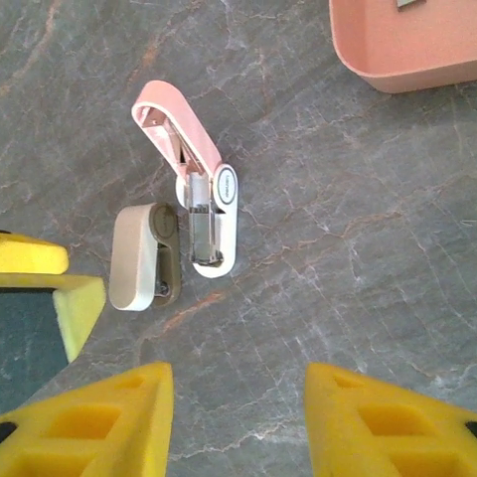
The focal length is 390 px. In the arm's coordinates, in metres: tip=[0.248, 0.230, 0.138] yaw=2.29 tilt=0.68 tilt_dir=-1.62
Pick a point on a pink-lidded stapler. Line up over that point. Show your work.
Pink-lidded stapler: pixel (161, 111)
Spot straight below the gripper: (357, 302)
Offset right in the image ≈ -0.074 m
Offset up in the image ≈ 0.093 m
Image right, in the arm's axes = (cos(yaw), sin(yaw)) = (cos(2.29), sin(2.29)) = (-0.659, 0.752)
Image up, in the arm's axes = (-sin(yaw), cos(yaw)) = (-0.752, -0.659)
Move = offset right × image right + offset up × image up = -0.074 × (-0.659, 0.752) + 0.093 × (-0.752, -0.659) = (-0.021, -0.117) m
Target = tip + move = (0.248, 0.230) + (-0.021, -0.117) = (0.227, 0.113) m
Distance to move = √((-0.021)² + (-0.117)²) = 0.119 m
Lined up to begin with (within 0.02 m)? 0.119 ≥ 0.02, so no
